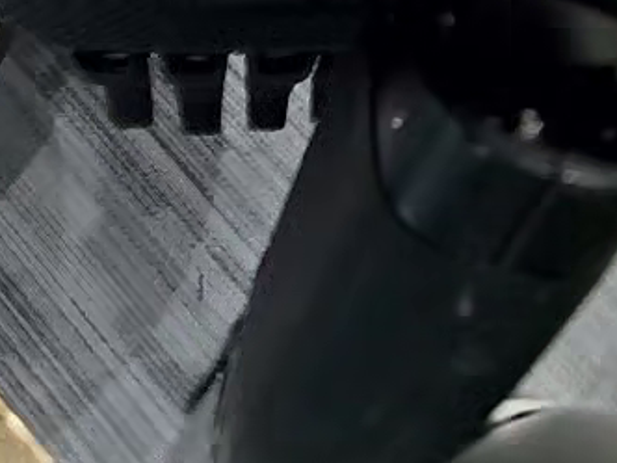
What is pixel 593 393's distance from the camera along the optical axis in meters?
0.644

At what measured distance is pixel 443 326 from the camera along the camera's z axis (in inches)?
2.33

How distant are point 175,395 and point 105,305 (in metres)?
0.118

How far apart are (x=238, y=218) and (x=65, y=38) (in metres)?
0.557

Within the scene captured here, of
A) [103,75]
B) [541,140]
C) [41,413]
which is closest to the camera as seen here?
[541,140]

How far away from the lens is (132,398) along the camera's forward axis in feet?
1.848

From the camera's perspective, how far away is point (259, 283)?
7.9 cm

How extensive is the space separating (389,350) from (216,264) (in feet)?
1.816

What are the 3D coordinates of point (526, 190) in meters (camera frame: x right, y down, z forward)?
(0.018, -0.003, 0.050)

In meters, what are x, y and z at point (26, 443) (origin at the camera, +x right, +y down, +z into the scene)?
(-0.277, 0.209, 0.536)

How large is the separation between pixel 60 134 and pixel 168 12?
60.9 cm

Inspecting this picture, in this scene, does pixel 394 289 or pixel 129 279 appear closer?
pixel 394 289

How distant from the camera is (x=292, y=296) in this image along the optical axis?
0.069 metres

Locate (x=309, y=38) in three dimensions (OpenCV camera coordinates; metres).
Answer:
(0.000, -0.024, 0.070)

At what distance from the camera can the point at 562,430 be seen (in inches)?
4.02

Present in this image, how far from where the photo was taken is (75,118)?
61.3 cm

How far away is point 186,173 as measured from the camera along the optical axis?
2.041 ft

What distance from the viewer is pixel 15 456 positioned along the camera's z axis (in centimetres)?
53.2

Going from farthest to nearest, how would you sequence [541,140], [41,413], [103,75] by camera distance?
1. [41,413]
2. [103,75]
3. [541,140]

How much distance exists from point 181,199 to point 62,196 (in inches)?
5.14

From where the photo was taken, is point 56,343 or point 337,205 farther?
point 56,343

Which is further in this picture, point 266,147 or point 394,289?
point 266,147

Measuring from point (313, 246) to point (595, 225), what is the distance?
2.8 cm
